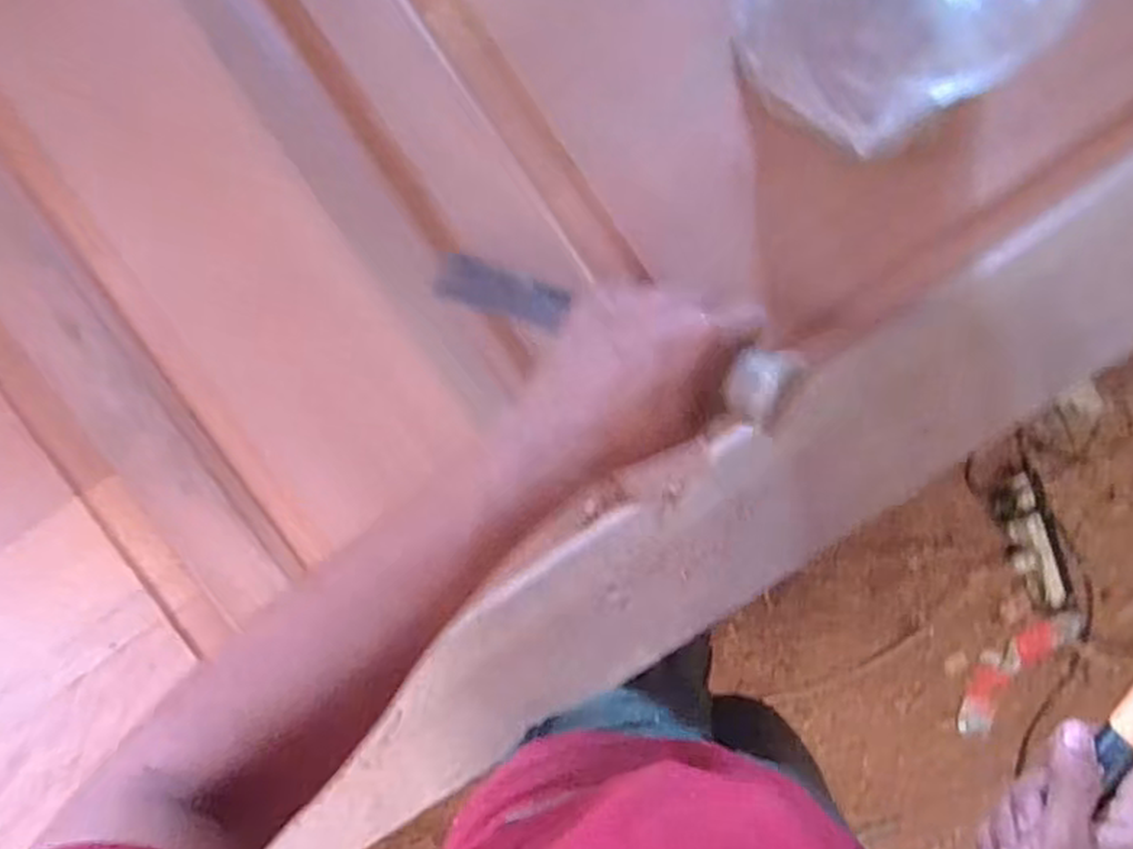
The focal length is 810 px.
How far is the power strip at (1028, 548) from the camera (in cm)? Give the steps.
Edges: (1006, 471), (1058, 614)
Real span ≈ 24.7 cm
Span in pixels = √((1058 - 1006)² + (614 - 471)²) = 152 px
Depth = focal length · real span / span in pixels = 810 · 24.7 / 152 = 131.6 cm
